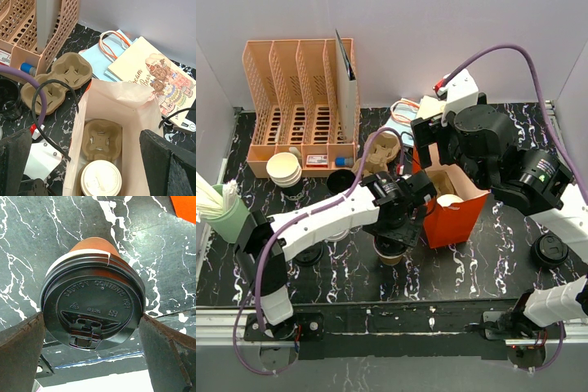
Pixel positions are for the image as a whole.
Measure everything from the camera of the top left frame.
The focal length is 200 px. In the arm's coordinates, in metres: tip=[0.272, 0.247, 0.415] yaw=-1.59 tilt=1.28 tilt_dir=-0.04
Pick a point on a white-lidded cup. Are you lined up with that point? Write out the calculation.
White-lidded cup: at (100, 181)
Spot straight below the gripper: (77, 175)
Offset right in the picture ~ 0.049 m
Offset up in the picture ~ -0.017 m
Picture right, in the arm's axes = (cos(yaw), sin(yaw)) = (cos(-1.59), sin(-1.59)) = (-0.019, -1.000)
Picture up, in the arm's axes = (-sin(yaw), cos(yaw)) = (1.000, -0.019)
Move = offset right * picture right + offset up * picture up = 0.049 * (-0.019, -1.000) + (-0.017) * (1.000, -0.019) = (-0.018, -0.049) m
Target = tip + move = (0.272, 0.247) + (-0.018, -0.049) = (0.254, 0.198) m
Distance to move = sqrt((-0.018)**2 + (-0.049)**2) = 0.052 m
Lined up (within 0.02 m)? 0.052 >= 0.02, so no
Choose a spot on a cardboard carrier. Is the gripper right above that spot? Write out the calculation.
Cardboard carrier: at (101, 137)
Spot straight below the gripper: (77, 175)
Offset right in the picture ~ 0.065 m
Offset up in the picture ~ 0.104 m
Picture right, in the arm's axes = (cos(yaw), sin(yaw)) = (cos(-1.59), sin(-1.59)) = (-0.019, -1.000)
Picture up, in the arm's axes = (-sin(yaw), cos(yaw)) = (1.000, -0.019)
Move = offset right * picture right + offset up * picture up = 0.065 * (-0.019, -1.000) + 0.104 * (1.000, -0.019) = (0.103, -0.067) m
Target = tip + move = (0.272, 0.247) + (0.103, -0.067) = (0.375, 0.180) m
Distance to move = sqrt(0.103**2 + (-0.067)**2) = 0.123 m
Lined up (within 0.02 m)? 0.123 >= 0.02, so no
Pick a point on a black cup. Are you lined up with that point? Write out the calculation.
Black cup: at (0, 95)
Spot straight below the gripper: (77, 175)
Offset right in the picture ~ -0.210 m
Offset up in the picture ~ 0.198 m
Picture right, in the arm's axes = (cos(yaw), sin(yaw)) = (cos(-1.59), sin(-1.59)) = (-0.019, -1.000)
Picture up, in the arm's axes = (-sin(yaw), cos(yaw)) = (1.000, -0.019)
Move = offset right * picture right + offset up * picture up = -0.210 * (-0.019, -1.000) + 0.198 * (1.000, -0.019) = (0.202, 0.206) m
Target = tip + move = (0.272, 0.247) + (0.202, 0.206) = (0.474, 0.453) m
Distance to move = sqrt(0.202**2 + 0.206**2) = 0.289 m
Lined up (within 0.02 m)? 0.289 >= 0.02, so no
